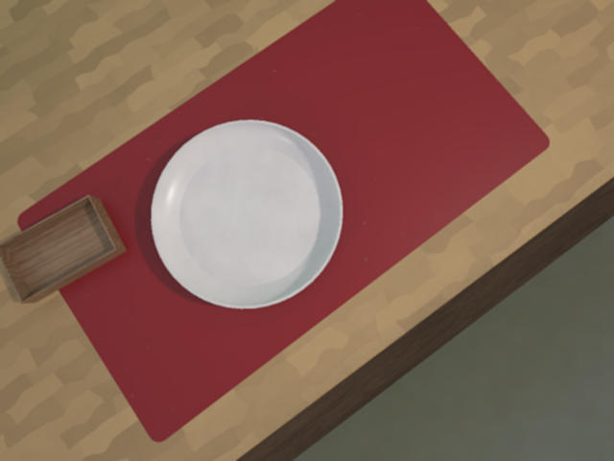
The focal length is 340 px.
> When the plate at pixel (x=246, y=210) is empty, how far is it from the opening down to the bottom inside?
2.1 centimetres.
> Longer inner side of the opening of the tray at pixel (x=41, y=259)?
11.4 centimetres.
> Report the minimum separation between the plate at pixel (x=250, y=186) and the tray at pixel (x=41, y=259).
4.6 centimetres.
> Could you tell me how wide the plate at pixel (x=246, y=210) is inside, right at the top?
20.9 centimetres.
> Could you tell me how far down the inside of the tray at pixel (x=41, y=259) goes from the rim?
1.9 centimetres.
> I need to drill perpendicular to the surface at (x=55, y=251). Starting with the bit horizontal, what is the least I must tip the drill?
90 degrees.
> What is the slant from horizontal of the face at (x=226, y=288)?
30 degrees.
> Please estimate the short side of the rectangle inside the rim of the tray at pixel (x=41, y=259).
6.9 centimetres.
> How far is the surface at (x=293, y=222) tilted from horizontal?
0 degrees.
